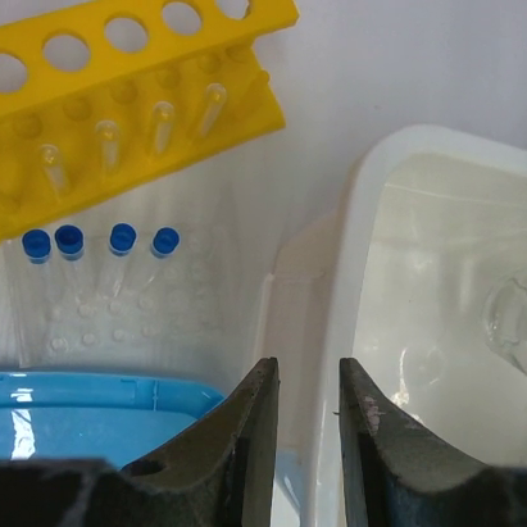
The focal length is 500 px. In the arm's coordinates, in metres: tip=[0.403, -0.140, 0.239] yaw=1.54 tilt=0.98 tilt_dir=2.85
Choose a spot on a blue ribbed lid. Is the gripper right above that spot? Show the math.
Blue ribbed lid: pixel (68, 235)
Going straight down, the gripper lands at: (195, 348)
Gap right in the picture ~ -0.077 m
Gap up in the picture ~ 0.063 m
Picture right, in the arm's axes = (cos(yaw), sin(yaw)) = (cos(1.54), sin(1.54)) = (0.031, 1.000)
Picture up, in the arm's axes = (-sin(yaw), cos(yaw)) = (-1.000, 0.031)
Move = gap right * picture right + gap up * picture up = -0.077 * (0.031, 1.000) + 0.063 * (-1.000, 0.031) = (-0.065, -0.075) m
New position = tip + move = (0.403, -0.140) + (-0.065, -0.075) = (0.338, -0.215) m
Length of the move = sqrt((-0.065)**2 + (-0.075)**2) = 0.099 m
Lined up (within 0.02 m)? 0.099 >= 0.02, so no
